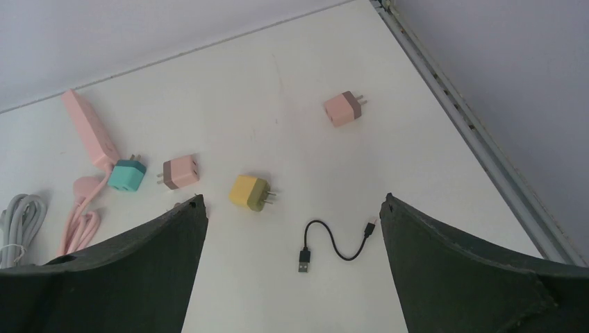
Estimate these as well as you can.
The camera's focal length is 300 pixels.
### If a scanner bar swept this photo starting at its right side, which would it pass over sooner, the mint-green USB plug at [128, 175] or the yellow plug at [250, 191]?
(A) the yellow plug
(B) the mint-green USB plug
(A)

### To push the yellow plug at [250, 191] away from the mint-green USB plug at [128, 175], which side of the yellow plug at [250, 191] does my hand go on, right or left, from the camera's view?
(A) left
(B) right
(A)

